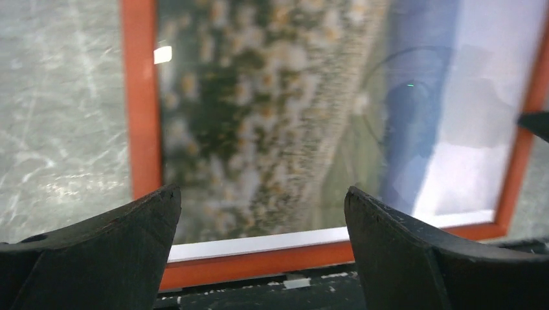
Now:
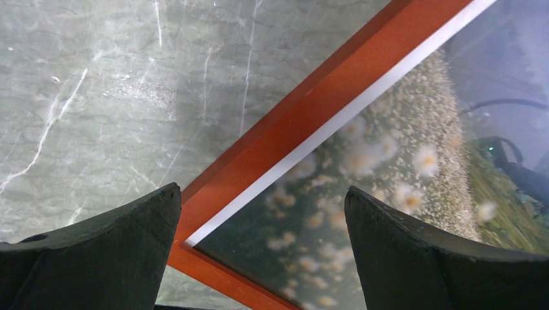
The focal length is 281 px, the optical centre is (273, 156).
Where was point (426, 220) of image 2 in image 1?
[289, 120]
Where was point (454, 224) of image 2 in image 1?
[316, 120]
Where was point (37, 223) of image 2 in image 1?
out of view
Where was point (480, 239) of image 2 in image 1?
[347, 131]
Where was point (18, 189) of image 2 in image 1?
out of view
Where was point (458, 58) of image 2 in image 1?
out of view
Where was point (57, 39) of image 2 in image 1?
out of view
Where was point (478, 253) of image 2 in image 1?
on the gripper
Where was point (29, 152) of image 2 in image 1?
out of view
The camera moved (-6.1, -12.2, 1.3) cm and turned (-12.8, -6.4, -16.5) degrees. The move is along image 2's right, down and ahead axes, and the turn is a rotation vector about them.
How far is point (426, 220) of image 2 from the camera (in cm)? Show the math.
Same point in image 1: (289, 120)
Lens distortion: small
Corrected for the turn = (289, 120) rotated by (12.8, 6.4, 16.5) degrees = (342, 64)
Disparity in y = 64 - 220 = -156 px
Pixels from centre = 64 - 156 = -92 px
Depth = (focal length * move down - pixels from centre * move ahead) / disparity = (281 * (-12.2) - (-92) * 1.3) / (-156) = (-3428.2 - (-119.6)) / (-156) = -3308.6 / (-156) = 21.2 cm
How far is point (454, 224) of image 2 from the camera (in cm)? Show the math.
Same point in image 1: (316, 120)
Lens distortion: small
Corrected for the turn = (316, 120) rotated by (12.8, 6.4, 16.5) degrees = (370, 72)
Disparity in y = 72 - 224 = -152 px
Pixels from centre = 72 - 156 = -84 px
Depth = (focal length * move down - pixels from centre * move ahead) / disparity = (281 * (-12.2) - (-84) * 1.3) / (-152) = (-3428.2 - (-109.2)) / (-152) = -3319 / (-152) = 21.8 cm
